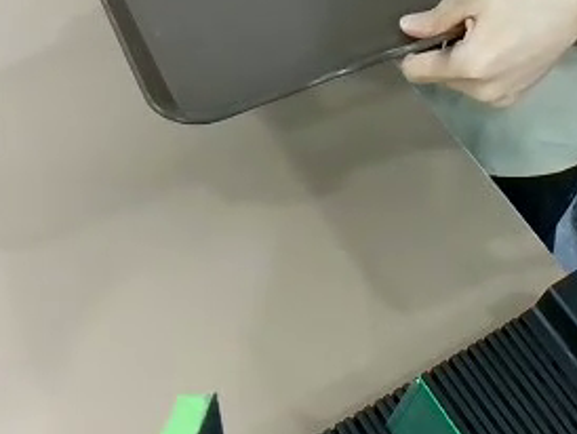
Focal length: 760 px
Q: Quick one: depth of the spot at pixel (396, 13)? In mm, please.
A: ~496 millimetres.
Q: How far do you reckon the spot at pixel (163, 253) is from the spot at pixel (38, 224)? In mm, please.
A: ~116 millimetres.
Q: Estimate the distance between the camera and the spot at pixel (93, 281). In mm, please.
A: ~586 millimetres.
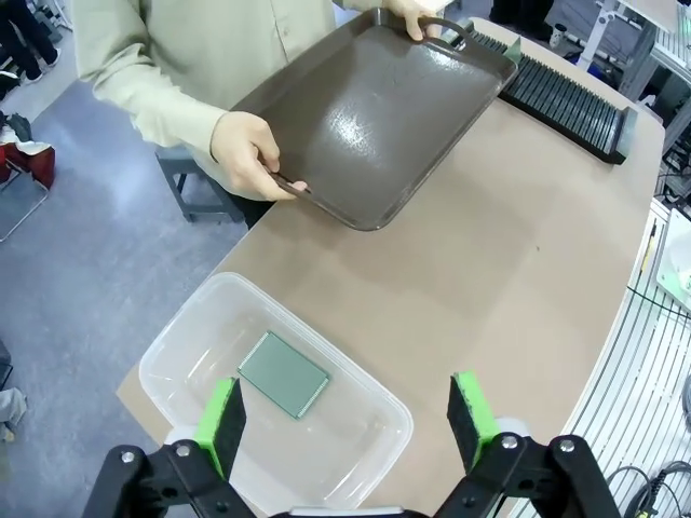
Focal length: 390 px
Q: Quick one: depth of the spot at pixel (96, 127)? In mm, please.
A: ~1933 millimetres.
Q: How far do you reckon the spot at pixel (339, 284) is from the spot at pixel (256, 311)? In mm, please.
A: ~132 millimetres.
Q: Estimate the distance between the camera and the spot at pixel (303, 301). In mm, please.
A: ~587 millimetres.
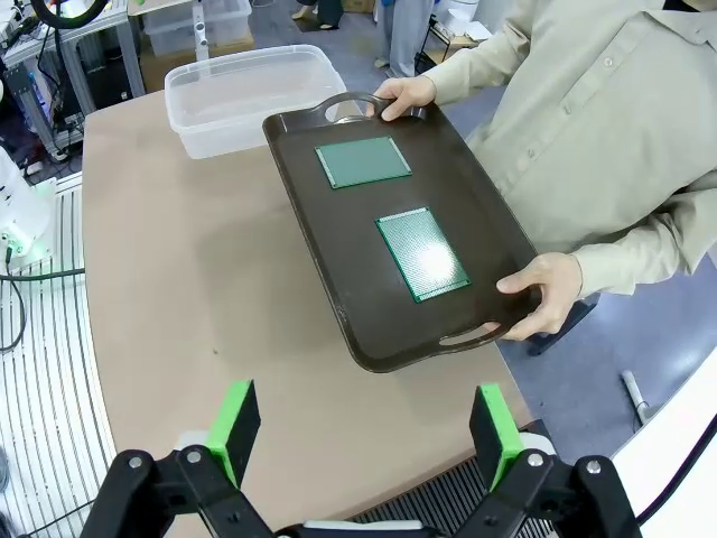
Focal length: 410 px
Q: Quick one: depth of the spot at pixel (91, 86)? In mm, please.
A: ~1590 millimetres.
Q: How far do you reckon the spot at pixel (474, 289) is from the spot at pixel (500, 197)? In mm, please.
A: ~147 millimetres.
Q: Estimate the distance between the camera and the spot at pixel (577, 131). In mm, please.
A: ~453 millimetres.
